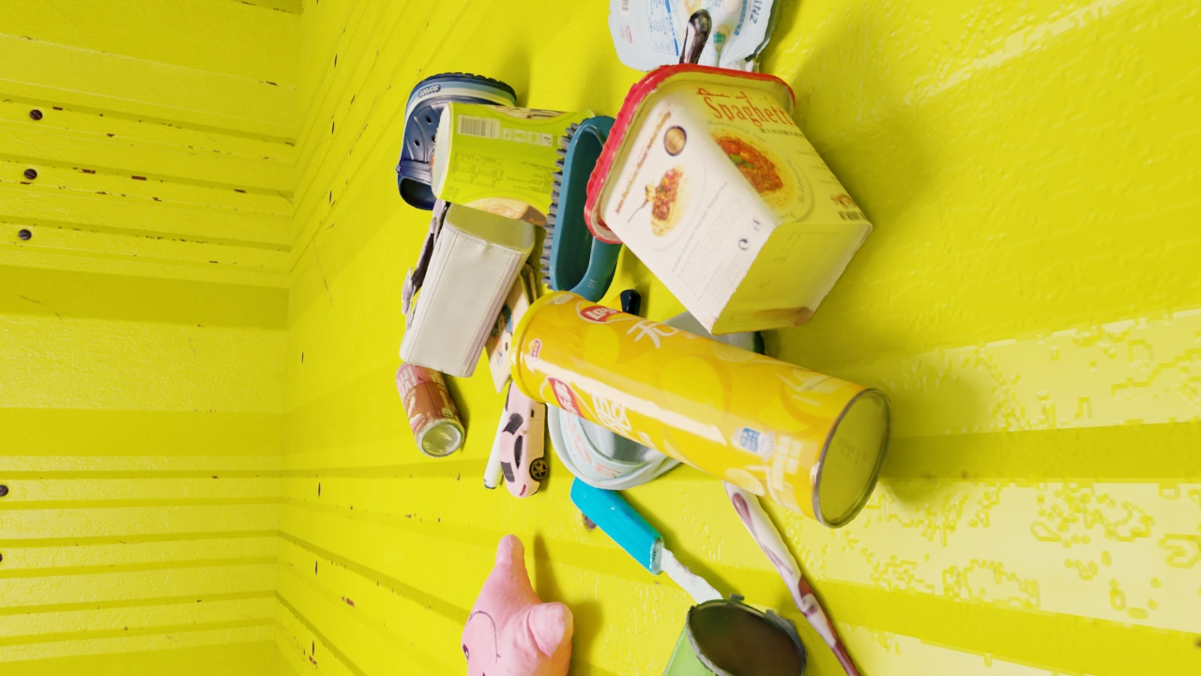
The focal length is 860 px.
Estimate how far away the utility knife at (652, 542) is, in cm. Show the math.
Edge pixels: (574, 477), (714, 600)
Physical size across the view: about 13.3 cm
Size in pixels = sqrt((714 - 574)^2 + (600 - 477)^2) = 186 px
Distance from the camera = focal length * physical size / size in pixels = 860 * 13.3 / 186 = 61.5 cm
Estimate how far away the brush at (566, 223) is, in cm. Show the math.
Edge pixels: (601, 115), (577, 293)
Physical size across the view: about 13.4 cm
Size in pixels = sqrt((601 - 577)^2 + (293 - 115)^2) = 180 px
Distance from the camera = focal length * physical size / size in pixels = 860 * 13.4 / 180 = 64.0 cm
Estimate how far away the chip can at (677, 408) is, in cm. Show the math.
Edge pixels: (510, 350), (882, 466)
Physical size across the view: about 21.2 cm
Size in pixels = sqrt((882 - 510)^2 + (466 - 350)^2) = 390 px
Distance from the camera = focal length * physical size / size in pixels = 860 * 21.2 / 390 = 46.7 cm
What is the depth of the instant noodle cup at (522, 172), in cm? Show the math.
Edge pixels: (440, 116), (594, 115)
Physical size across the view: about 13.1 cm
Size in pixels = sqrt((594 - 440)^2 + (116 - 115)^2) = 154 px
Distance from the camera = focal length * physical size / size in pixels = 860 * 13.1 / 154 = 73.2 cm
